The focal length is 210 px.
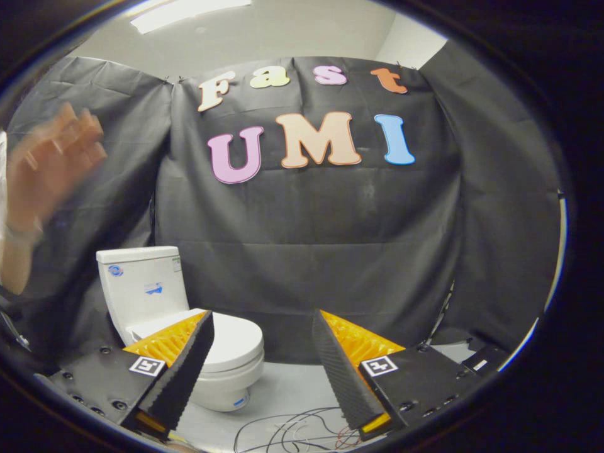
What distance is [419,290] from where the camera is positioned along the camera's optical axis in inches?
29.53

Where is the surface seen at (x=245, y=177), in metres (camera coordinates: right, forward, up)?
(-0.246, 0.868, 0.255)

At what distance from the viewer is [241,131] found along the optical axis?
85.1 cm

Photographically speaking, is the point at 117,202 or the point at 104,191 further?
the point at 117,202

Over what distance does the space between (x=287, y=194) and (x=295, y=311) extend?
572 millimetres

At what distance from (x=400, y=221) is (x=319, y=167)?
0.411 metres

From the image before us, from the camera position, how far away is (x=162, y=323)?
1.806 feet

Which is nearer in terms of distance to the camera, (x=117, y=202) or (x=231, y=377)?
(x=231, y=377)

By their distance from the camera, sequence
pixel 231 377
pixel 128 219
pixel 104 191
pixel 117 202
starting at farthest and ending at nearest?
1. pixel 128 219
2. pixel 117 202
3. pixel 104 191
4. pixel 231 377

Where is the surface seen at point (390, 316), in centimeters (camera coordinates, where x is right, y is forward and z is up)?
(40.2, 76.1, -43.7)

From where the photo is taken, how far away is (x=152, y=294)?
585 mm

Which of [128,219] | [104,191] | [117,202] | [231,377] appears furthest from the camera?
[128,219]

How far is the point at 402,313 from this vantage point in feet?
2.474

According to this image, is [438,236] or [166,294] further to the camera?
[438,236]

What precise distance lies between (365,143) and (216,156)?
2.268ft

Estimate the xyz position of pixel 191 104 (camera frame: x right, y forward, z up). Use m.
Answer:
(-0.614, 0.891, 0.861)

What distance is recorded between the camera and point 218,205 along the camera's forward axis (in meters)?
0.892

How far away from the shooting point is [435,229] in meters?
0.761

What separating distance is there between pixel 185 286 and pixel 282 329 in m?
0.549

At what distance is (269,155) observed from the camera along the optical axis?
837 mm

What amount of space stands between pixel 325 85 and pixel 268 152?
20.35 inches

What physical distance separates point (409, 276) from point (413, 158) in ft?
1.850

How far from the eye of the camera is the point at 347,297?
0.799m
